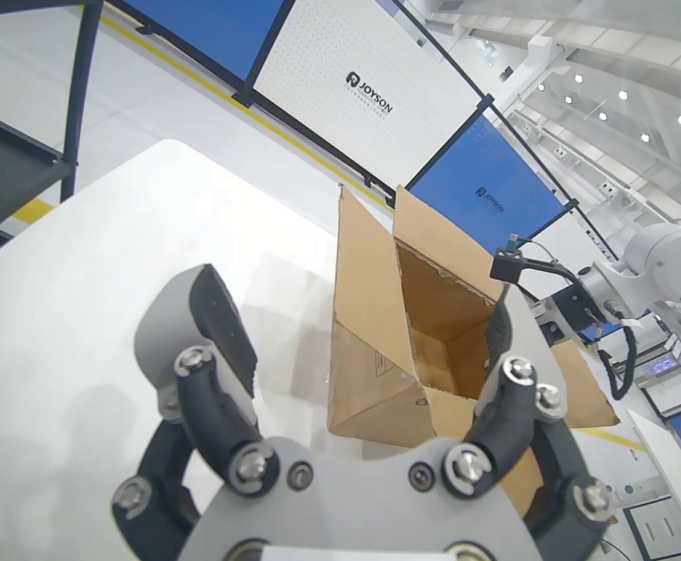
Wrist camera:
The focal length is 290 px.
**Question:** Checking: how far is the spot at pixel (306,125) from the spot at pixel (643,43)? In feet, please.
**Answer:** 19.2 ft

**Question:** what is distance of the spot at pixel (418,192) to the camera
In feet, please.
**Answer:** 8.6 ft

**Question:** Is the camera closer to the spot at pixel (314,156) than to the spot at pixel (643,43)?
**Answer:** Yep

